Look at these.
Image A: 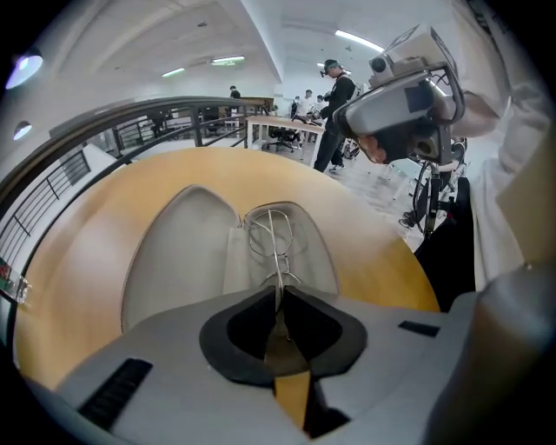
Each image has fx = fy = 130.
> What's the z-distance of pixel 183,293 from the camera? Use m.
0.106 metres
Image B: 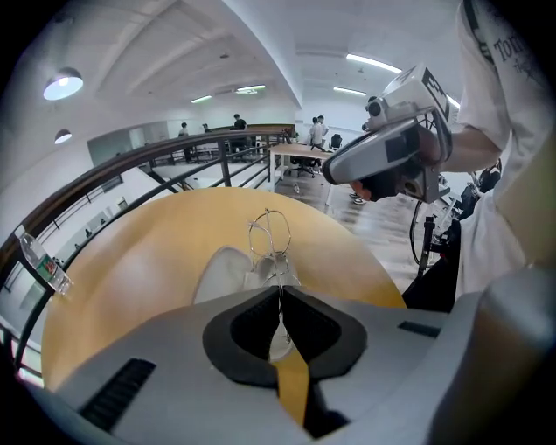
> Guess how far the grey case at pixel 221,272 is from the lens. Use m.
0.193 metres
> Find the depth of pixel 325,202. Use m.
2.077 metres
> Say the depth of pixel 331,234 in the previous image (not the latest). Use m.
0.187 metres
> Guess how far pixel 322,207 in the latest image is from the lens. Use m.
1.943 metres
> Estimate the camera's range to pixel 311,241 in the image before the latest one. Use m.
0.168 metres
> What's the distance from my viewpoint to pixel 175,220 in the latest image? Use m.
0.359 metres
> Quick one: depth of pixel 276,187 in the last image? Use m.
2.468 metres
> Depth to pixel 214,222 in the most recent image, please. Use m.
0.357 metres
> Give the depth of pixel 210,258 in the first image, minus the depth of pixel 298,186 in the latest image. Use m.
-2.393 metres
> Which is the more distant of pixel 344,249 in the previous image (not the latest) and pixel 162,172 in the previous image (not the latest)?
pixel 162,172 in the previous image (not the latest)
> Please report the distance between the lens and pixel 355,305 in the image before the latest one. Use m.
0.064 metres
